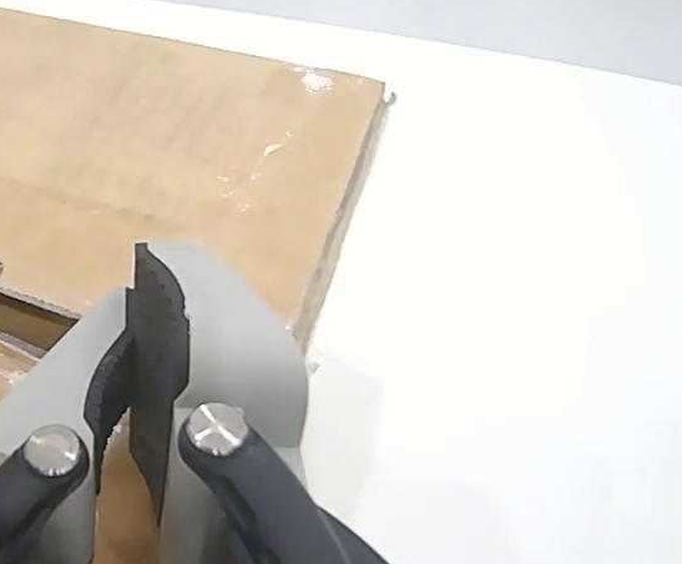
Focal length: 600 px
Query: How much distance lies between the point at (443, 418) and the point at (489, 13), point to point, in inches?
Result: 60.8 in
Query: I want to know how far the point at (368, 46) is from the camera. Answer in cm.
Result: 47.8 cm
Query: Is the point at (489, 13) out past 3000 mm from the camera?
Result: No
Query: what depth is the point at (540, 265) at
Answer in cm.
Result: 37.9 cm
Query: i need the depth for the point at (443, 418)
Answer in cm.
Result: 31.7 cm
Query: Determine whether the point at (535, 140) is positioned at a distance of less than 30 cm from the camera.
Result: No
